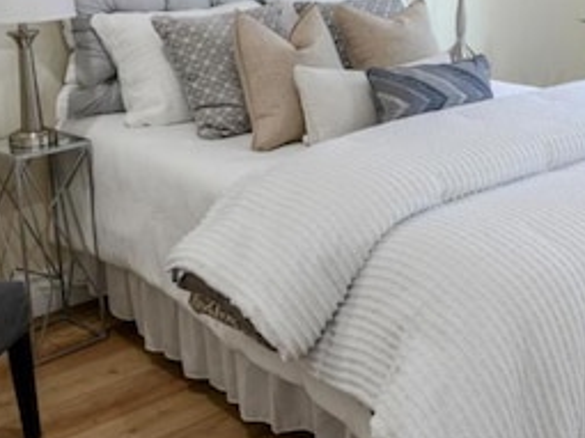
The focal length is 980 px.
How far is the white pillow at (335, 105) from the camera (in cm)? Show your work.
Edges: (300, 104), (374, 104)
Physical size ≈ 22.4 cm
Size in pixels = 374 − 300 = 74 px
Depth = focal length × physical size ÷ size in pixels = 980 × 22.4 ÷ 74 = 296.6 cm
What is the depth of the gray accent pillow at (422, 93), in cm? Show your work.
Edges: (370, 96), (491, 79)
Physical size ≈ 37.0 cm
Size in pixels = √((491 − 370)² + (96 − 79)²) = 122 px
Depth = focal length × physical size ÷ size in pixels = 980 × 37.0 ÷ 122 = 297.2 cm
